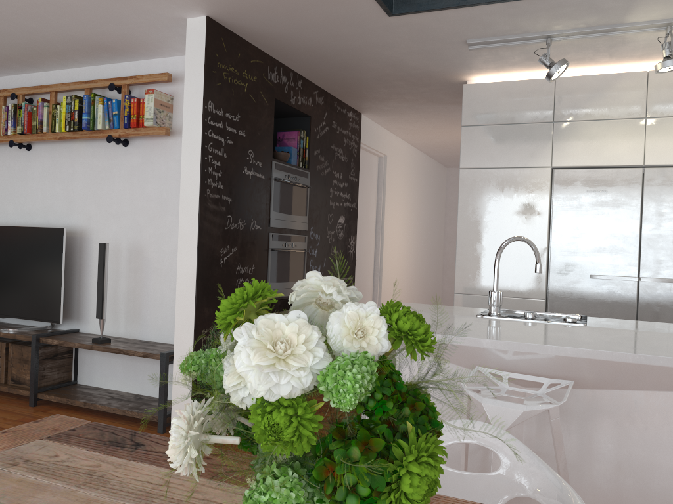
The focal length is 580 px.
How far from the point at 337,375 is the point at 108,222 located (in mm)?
4130

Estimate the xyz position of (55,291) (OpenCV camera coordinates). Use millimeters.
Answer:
(-2059, 287, 4271)

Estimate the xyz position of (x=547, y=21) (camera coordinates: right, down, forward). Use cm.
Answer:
(116, -127, 322)

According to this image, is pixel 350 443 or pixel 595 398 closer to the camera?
pixel 350 443

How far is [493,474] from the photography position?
165cm

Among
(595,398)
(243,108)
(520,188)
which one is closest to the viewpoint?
(595,398)

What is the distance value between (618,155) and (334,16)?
2.08m

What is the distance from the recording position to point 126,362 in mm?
4247

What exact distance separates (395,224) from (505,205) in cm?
265

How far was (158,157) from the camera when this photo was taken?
13.6ft

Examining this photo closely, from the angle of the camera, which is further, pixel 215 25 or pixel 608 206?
pixel 608 206

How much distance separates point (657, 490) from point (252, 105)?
3.02 meters

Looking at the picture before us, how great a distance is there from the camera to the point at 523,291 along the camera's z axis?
4.08 m

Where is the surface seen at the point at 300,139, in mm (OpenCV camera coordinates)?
(-277, -871, 4506)

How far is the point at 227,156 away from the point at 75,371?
7.16 ft

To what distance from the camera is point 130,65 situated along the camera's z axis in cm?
426

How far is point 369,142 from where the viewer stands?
5818 mm

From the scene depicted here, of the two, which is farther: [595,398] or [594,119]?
[594,119]

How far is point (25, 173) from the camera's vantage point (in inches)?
184

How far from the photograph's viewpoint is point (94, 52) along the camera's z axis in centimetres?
409

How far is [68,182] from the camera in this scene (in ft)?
14.8

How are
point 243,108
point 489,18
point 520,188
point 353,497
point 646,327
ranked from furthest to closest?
point 520,188 > point 243,108 > point 489,18 > point 646,327 > point 353,497

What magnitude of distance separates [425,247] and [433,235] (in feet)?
1.47
